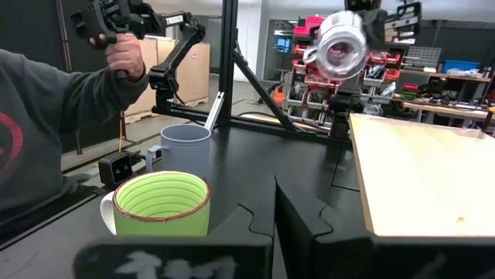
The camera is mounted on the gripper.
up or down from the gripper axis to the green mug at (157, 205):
down
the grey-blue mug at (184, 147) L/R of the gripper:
left
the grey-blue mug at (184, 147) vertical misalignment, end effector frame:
down 106 mm
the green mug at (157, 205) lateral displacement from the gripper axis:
left 113 mm
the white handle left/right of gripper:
left
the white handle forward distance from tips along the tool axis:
132 mm
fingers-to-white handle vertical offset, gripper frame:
down 102 mm
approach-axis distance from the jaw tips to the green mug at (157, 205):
141 mm
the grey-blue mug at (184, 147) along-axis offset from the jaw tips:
299 mm
